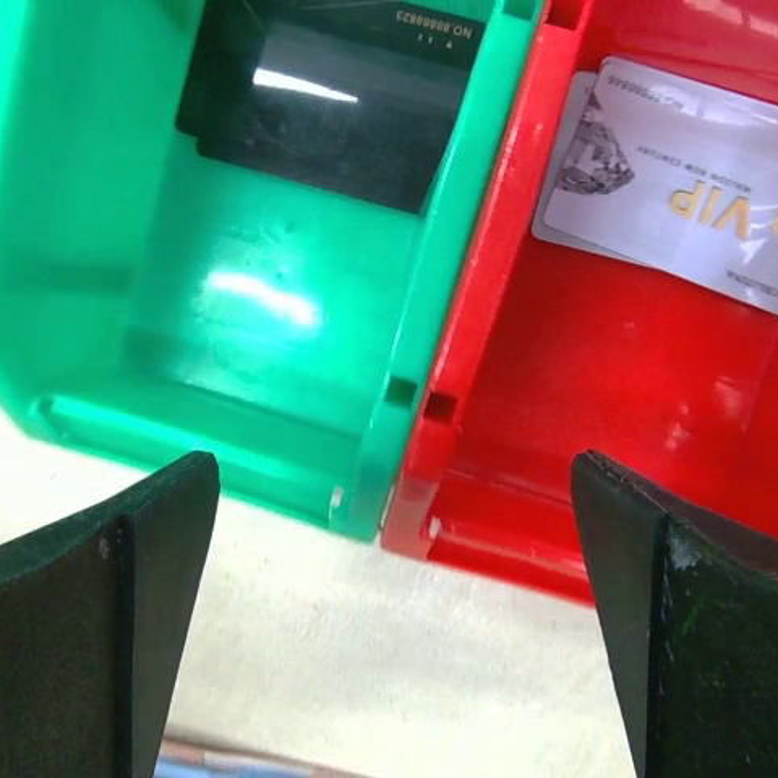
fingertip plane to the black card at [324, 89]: 13 cm
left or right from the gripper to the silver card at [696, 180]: Right
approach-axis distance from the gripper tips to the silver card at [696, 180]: 10 cm
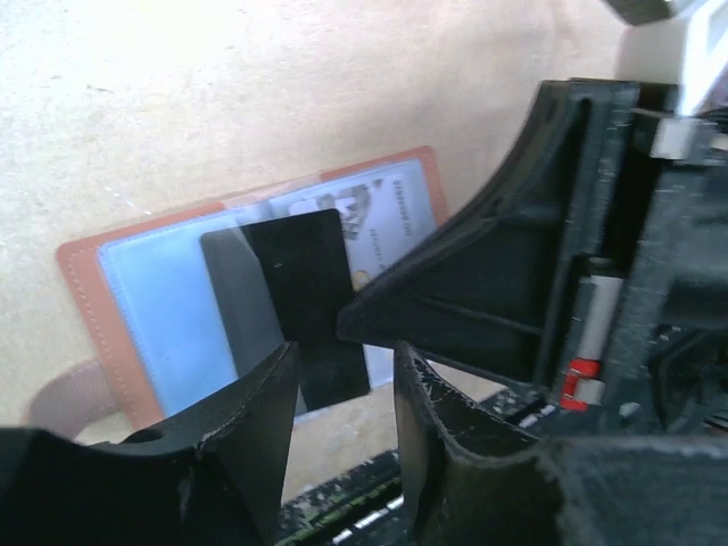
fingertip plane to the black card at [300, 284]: 4 cm
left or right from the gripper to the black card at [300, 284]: Left
